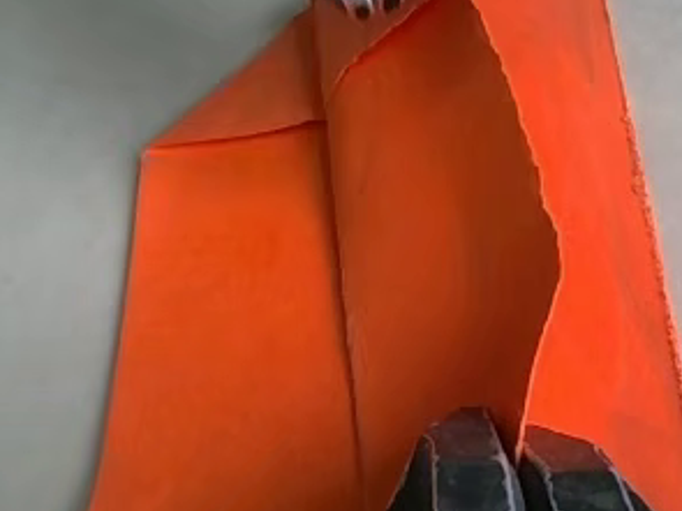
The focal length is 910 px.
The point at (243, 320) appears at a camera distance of 4.9in.
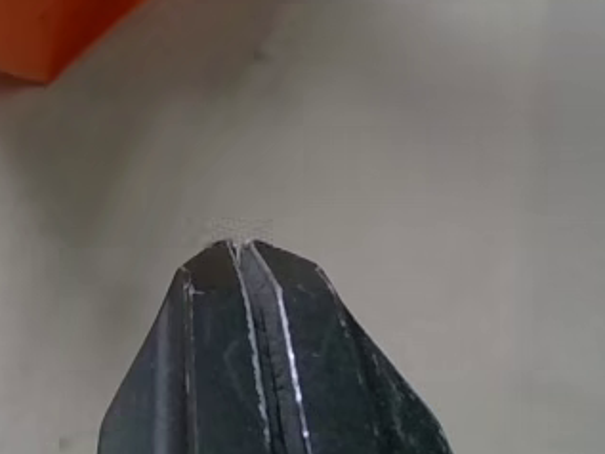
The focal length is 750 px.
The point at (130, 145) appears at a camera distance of 5.6in.
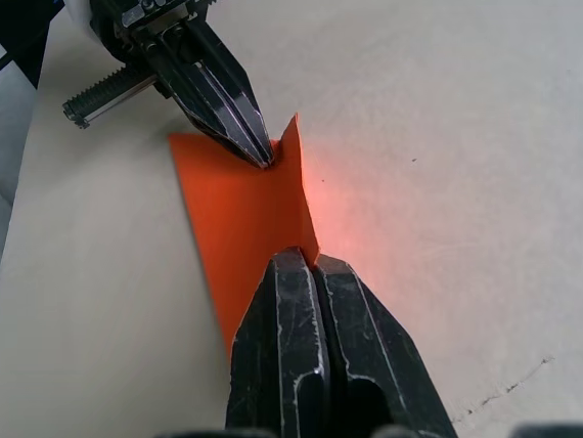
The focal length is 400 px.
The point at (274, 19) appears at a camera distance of 9.4in.
